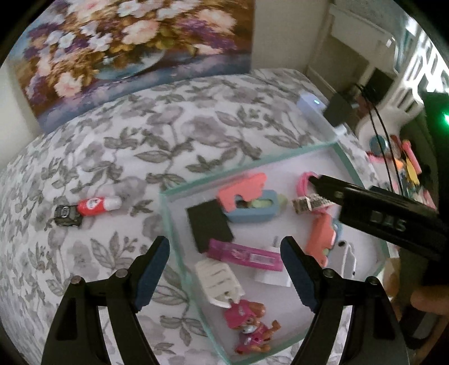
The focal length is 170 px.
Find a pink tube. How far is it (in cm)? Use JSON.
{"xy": [244, 255], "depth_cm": 15.8}
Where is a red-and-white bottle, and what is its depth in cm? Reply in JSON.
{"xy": [95, 206], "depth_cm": 19.0}
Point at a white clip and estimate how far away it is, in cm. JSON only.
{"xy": [219, 281], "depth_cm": 14.1}
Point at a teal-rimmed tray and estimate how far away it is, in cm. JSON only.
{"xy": [165, 213], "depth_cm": 18.7}
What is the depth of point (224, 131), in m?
0.267
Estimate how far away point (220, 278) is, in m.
0.143
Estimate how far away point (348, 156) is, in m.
0.274
